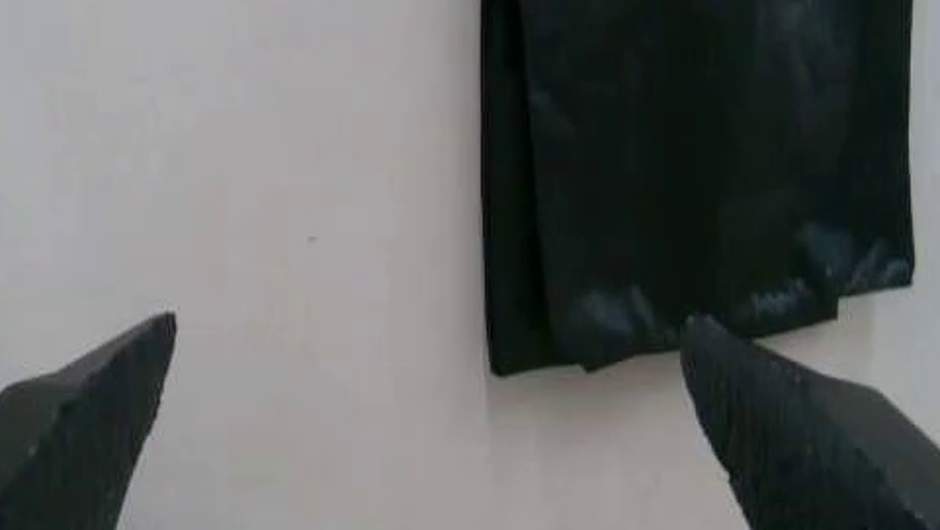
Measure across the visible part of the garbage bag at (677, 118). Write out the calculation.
True size ≈ 32.1 cm
Edges: (483, 118), (907, 118)
Size in pixels = 907 - 483 = 424 px
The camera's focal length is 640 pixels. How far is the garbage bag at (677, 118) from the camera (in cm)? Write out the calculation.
Distance = focal length * true size / size in pixels = 640 * 32.1 / 424 = 48.5 cm
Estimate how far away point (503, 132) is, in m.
0.466
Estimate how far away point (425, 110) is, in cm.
48.3
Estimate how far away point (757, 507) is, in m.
0.101
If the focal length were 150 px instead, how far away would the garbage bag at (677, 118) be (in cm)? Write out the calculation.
Distance = focal length * true size / size in pixels = 150 * 32.1 / 424 = 11.4 cm
